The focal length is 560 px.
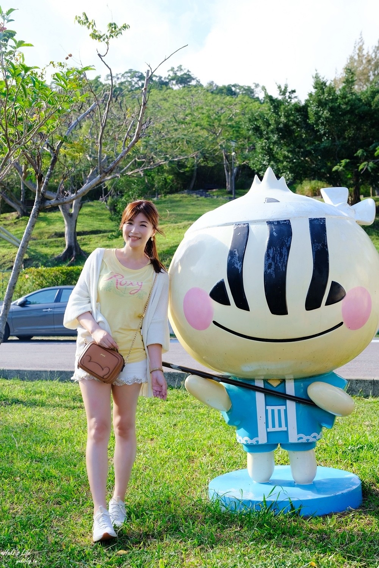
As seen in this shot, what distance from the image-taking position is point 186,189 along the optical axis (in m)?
41.4

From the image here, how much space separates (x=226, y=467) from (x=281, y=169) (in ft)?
67.8

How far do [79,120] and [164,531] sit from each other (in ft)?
20.2

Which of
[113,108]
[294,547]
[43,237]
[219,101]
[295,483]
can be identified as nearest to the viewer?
[294,547]

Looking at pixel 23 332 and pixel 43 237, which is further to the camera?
pixel 43 237

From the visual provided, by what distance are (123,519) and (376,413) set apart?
3.25 metres

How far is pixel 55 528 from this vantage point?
10.7 feet

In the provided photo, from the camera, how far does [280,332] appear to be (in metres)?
3.19

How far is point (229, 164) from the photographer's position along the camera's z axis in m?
38.0

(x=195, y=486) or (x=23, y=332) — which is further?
(x=23, y=332)

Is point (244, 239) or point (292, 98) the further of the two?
point (292, 98)

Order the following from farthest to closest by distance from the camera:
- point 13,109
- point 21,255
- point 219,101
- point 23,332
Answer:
1. point 219,101
2. point 23,332
3. point 21,255
4. point 13,109

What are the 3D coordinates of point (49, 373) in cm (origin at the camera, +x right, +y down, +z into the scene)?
(-200, 127, 798)

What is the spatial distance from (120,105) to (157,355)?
8.49 m

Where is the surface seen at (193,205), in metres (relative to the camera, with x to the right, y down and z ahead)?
(0.27, -4.85, 34.78)

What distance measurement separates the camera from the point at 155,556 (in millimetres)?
2873

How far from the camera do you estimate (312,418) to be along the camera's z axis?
11.4 ft

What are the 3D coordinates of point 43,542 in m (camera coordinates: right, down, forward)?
(-0.79, 1.41, 3.06)

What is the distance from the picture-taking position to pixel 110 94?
666cm

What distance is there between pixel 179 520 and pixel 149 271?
148 cm

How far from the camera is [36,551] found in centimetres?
299

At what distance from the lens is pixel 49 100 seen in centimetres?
533

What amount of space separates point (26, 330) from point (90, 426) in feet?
36.7
